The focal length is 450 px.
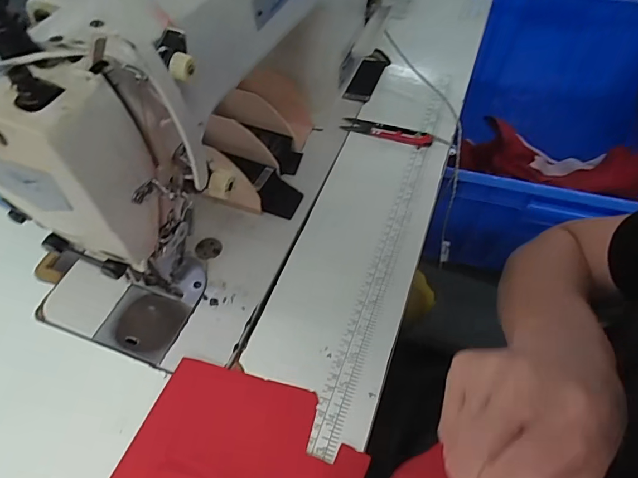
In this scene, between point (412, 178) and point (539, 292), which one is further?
point (412, 178)

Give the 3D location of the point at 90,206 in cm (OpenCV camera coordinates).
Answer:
(-11.7, -1.6, 22.9)

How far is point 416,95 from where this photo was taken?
549mm

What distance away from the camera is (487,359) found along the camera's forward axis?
8.05 inches

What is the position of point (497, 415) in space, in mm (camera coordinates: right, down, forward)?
(74, 73, 184)

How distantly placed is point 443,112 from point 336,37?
6.15 inches

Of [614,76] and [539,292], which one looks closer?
[539,292]

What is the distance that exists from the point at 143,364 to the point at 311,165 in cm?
25.3

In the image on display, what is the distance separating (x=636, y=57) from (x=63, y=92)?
112.4cm

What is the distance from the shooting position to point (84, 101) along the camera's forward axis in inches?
8.23

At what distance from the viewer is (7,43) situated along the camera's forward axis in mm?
210

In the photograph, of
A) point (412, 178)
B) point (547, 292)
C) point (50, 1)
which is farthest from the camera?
point (412, 178)

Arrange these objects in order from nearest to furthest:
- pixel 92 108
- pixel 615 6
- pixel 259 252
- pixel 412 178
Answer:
pixel 92 108
pixel 259 252
pixel 412 178
pixel 615 6

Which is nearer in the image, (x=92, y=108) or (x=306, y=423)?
(x=92, y=108)

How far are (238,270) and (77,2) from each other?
9.01 inches

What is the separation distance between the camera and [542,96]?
985mm

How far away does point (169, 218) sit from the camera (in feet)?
1.023

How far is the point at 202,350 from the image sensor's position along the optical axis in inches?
14.10

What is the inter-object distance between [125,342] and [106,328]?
0.93 inches

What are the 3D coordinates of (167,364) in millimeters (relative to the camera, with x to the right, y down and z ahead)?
(-120, 99, 352)

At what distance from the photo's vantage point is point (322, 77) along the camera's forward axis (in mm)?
506

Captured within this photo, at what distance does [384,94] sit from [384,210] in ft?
0.586

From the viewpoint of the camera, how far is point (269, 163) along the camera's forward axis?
0.453 m
